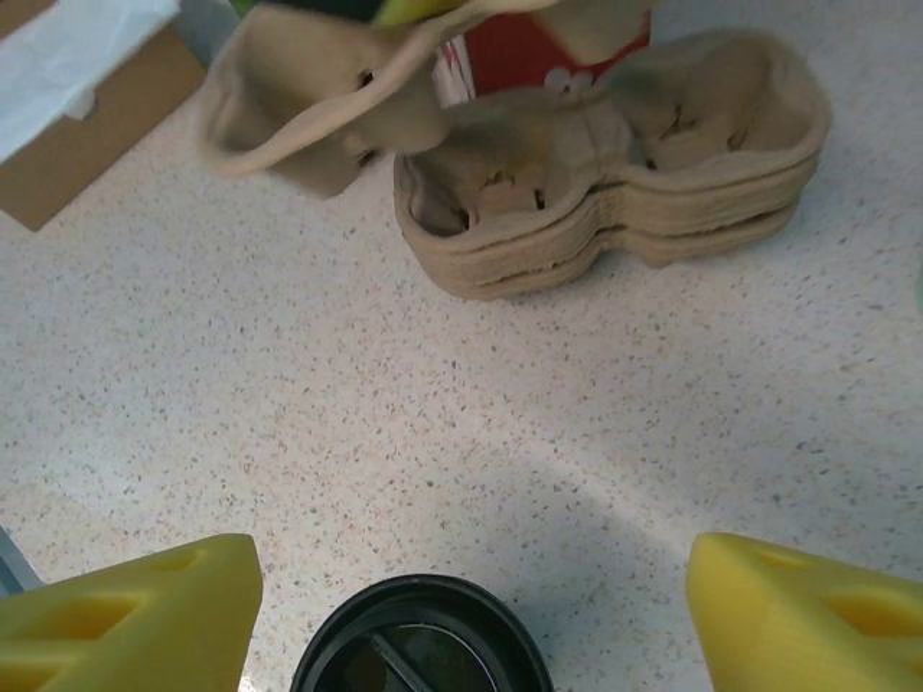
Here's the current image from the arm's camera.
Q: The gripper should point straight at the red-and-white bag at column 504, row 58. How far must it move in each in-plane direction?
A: Move 20 mm right and 81 mm up.
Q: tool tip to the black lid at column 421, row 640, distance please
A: Approximately 102 mm.
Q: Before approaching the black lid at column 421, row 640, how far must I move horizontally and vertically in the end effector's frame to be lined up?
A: It's 15 mm left and 88 mm down in the gripper's frame.
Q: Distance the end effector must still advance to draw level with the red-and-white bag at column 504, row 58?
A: Estimated 296 mm.
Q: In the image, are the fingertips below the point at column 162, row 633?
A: No.
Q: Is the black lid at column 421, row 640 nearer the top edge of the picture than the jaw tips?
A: No.
